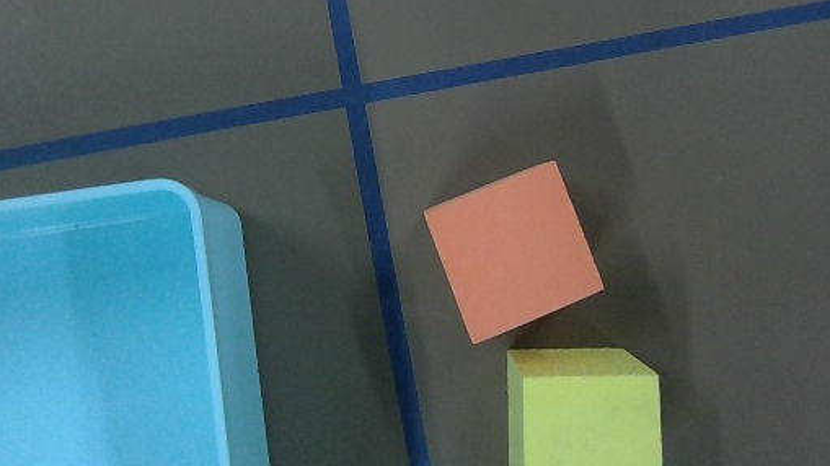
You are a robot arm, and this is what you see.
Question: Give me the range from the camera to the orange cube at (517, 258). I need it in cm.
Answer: Looking through the camera, the orange cube at (517, 258) is about 33.1 cm away.

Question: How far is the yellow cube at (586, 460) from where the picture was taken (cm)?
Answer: Looking through the camera, the yellow cube at (586, 460) is about 32.6 cm away.

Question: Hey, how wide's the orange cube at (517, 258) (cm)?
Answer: The width of the orange cube at (517, 258) is 6.2 cm.

